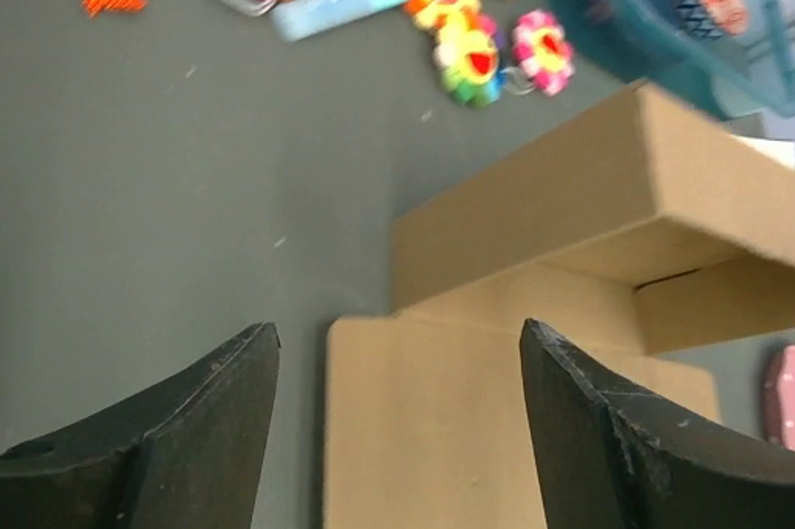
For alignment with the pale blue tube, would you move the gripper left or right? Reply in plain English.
Looks like left.
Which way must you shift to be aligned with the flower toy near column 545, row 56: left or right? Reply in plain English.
Confirmed: right.
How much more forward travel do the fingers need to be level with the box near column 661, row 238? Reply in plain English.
I'd say 20 centimeters.
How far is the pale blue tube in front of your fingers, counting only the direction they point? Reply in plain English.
27 centimeters in the pointing direction.
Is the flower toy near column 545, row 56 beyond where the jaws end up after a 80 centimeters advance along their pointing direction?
no
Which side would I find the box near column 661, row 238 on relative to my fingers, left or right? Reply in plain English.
right
